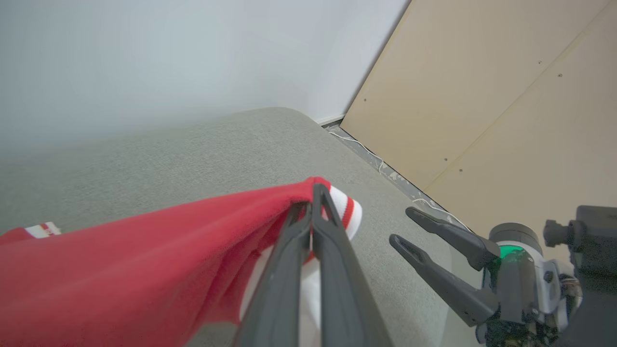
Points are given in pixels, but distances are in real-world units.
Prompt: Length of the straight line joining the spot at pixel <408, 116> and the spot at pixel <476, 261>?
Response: 96.3 cm

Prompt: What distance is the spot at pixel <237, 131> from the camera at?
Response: 40.9 cm

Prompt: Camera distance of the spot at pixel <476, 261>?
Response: 19.6 cm

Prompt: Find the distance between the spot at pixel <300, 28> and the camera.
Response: 63.6 cm

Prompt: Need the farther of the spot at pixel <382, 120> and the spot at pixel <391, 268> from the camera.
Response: The spot at pixel <382, 120>

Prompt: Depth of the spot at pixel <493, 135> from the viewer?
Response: 88.3 cm

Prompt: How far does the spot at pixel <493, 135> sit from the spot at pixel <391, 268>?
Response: 85.3 cm

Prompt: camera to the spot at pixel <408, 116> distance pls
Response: 105.4 cm

